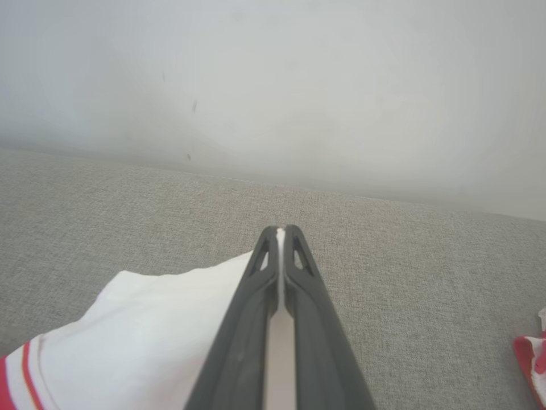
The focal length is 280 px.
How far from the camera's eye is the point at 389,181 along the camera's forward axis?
392mm

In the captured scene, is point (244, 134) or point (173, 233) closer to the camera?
point (173, 233)

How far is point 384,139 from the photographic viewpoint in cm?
35.2

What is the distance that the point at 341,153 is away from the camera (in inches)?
14.92

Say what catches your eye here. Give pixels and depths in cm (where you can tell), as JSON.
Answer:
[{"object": "pale wall", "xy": [325, 85], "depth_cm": 32.5}, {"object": "sleeve", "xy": [143, 324]}]

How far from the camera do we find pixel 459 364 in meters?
0.142

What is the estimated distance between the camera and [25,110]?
0.437m

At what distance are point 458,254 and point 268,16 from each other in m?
0.283

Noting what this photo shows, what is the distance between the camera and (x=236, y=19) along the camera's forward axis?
298 mm

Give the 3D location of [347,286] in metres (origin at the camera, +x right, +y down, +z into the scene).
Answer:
(0.049, 0.054, 0.179)

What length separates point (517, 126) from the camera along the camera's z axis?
12.01 inches

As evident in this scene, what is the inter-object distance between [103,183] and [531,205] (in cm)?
53.3

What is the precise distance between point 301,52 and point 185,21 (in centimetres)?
12.6

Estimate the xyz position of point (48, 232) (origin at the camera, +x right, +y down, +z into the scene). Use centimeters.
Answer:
(-17.2, 2.1, 21.9)

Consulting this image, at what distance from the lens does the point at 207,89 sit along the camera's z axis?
35.7 cm

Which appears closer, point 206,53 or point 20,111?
point 206,53

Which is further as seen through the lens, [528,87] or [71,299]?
[528,87]

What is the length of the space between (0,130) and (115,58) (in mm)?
293
